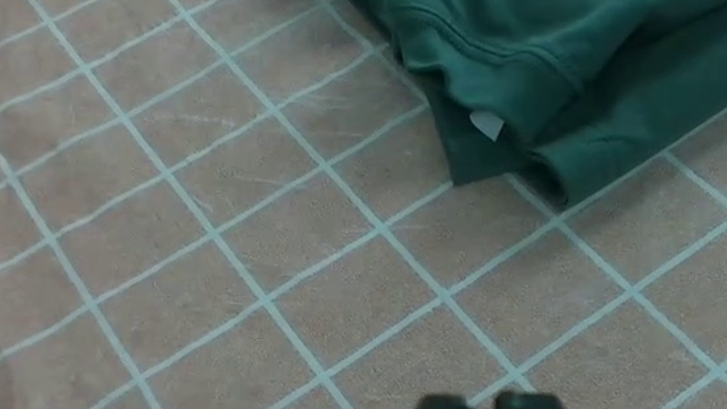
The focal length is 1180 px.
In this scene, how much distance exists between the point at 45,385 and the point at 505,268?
15.6 cm

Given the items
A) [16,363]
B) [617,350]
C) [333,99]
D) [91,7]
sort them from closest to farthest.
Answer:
[617,350], [16,363], [333,99], [91,7]

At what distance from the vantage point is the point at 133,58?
1.659 feet

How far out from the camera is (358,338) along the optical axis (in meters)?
0.39

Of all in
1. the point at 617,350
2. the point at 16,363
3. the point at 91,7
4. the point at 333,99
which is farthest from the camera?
the point at 91,7

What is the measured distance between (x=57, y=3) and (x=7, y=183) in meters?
0.11

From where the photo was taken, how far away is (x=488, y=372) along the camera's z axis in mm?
368

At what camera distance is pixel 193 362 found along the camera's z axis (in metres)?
0.40

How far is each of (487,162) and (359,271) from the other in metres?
0.06

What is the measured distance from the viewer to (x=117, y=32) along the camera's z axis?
51.8cm

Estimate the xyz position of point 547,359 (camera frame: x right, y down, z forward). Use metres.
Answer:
(0.057, 0.048, 0.366)

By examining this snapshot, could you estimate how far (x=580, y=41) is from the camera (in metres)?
0.39

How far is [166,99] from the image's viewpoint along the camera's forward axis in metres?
0.48

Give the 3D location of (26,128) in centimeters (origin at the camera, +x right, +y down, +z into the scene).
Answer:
(-13.4, -3.1, 48.8)

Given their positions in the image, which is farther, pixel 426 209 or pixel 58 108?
pixel 58 108

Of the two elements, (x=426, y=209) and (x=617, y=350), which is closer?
(x=617, y=350)

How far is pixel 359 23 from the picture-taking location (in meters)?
0.49

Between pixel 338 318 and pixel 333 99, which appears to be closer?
pixel 338 318

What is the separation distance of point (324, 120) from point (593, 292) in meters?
0.13

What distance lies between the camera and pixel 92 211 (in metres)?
0.45

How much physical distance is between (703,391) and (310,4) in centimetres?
24.4

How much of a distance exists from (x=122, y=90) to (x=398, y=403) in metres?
0.20

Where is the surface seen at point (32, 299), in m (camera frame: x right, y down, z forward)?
(-0.115, 0.033, 0.428)
